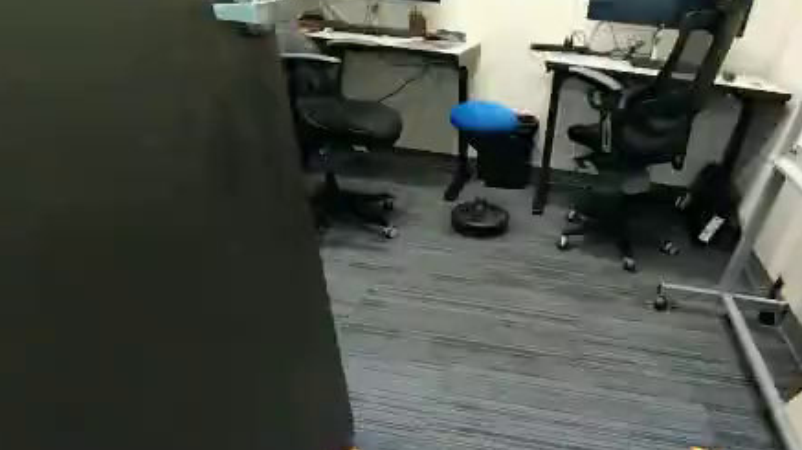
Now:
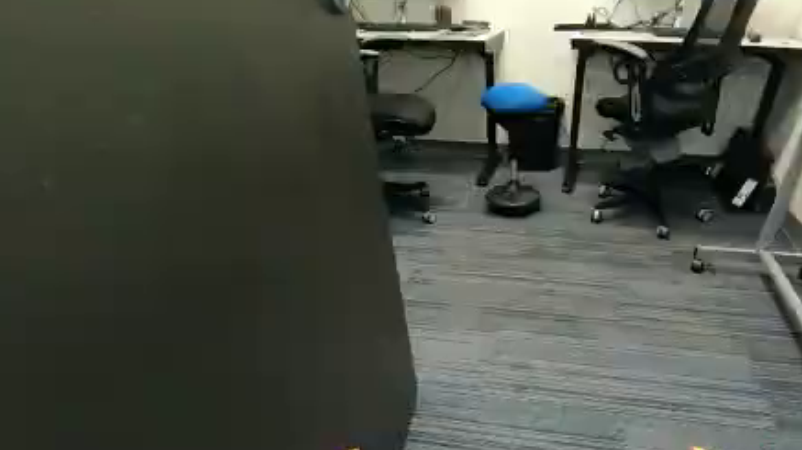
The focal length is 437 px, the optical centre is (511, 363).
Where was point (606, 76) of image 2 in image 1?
[581, 99]
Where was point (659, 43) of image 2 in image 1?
[635, 74]
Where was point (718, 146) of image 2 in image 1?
[688, 178]
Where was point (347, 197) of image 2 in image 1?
[255, 246]
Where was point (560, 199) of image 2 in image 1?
[529, 220]
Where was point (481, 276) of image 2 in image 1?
[438, 301]
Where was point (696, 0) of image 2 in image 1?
[673, 34]
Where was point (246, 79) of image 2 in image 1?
[84, 135]
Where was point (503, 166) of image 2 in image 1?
[473, 181]
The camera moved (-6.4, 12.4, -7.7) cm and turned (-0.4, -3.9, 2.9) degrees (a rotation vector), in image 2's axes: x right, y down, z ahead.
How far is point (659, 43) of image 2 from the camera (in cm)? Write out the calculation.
Match in image 1: (635, 74)
Lens distortion: small
Corrected for the turn = (635, 74) rotated by (0.4, 3.9, -2.9) degrees = (653, 57)
Shift in y = 57 − 43 = 14 px
Pixels from centre = 57 − 363 = -306 px
Depth = (focal length × move down − pixels from centre × move ahead) ÷ shift = (437 × 12.4 − (-306) × (-7.7)) ÷ 14 = (5418.8 − 2356.2) ÷ 14 = 3062.6 ÷ 14 = 218.8 cm
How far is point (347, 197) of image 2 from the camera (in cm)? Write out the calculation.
Match in image 1: (255, 246)
Lens distortion: small
Corrected for the turn = (255, 246) rotated by (0.4, 3.9, -2.9) degrees = (288, 259)
Shift in y = 259 − 197 = 62 px
Pixels from centre = 259 − 363 = -104 px
Depth = (focal length × move down − pixels from centre × move ahead) ÷ shift = (437 × 12.4 − (-104) × (-7.7)) ÷ 62 = (5418.8 − 800.8) ÷ 62 = 4618 ÷ 62 = 74.5 cm
